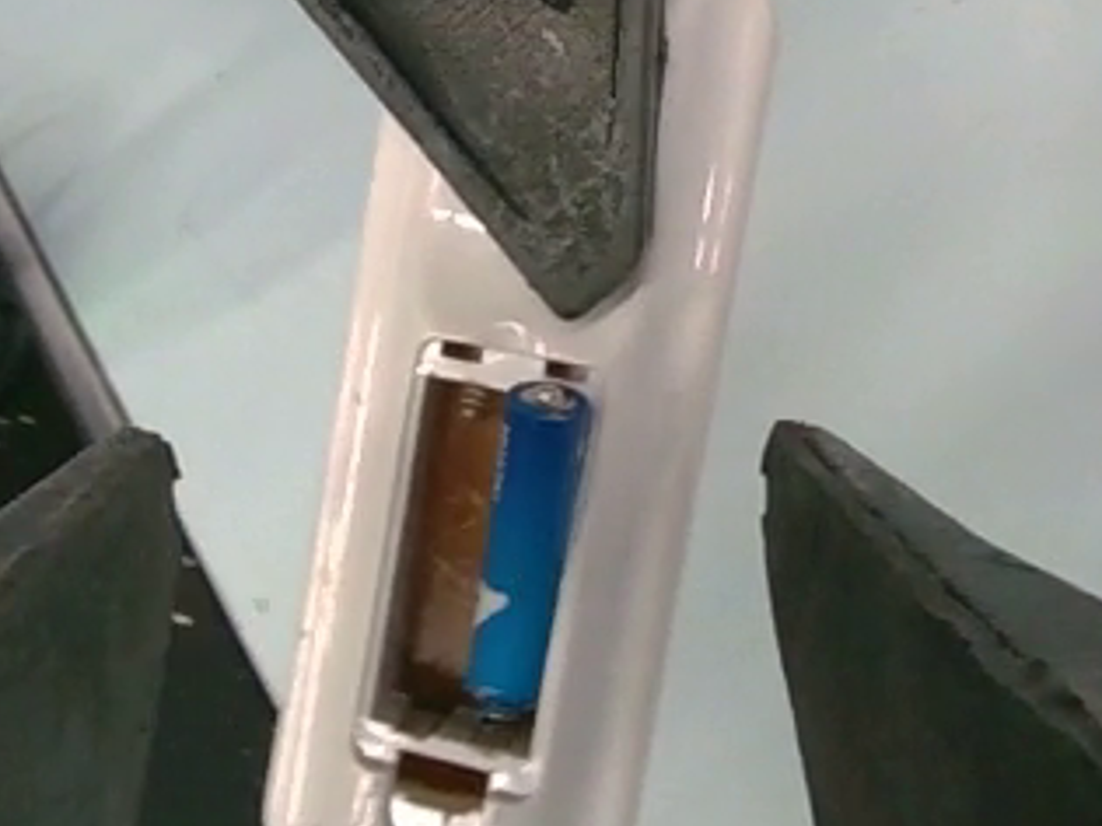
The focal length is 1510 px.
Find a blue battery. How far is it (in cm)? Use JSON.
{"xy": [540, 474], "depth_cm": 18.7}
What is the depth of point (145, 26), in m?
0.558
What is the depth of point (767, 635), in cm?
36.8
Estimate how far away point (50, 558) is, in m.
0.104
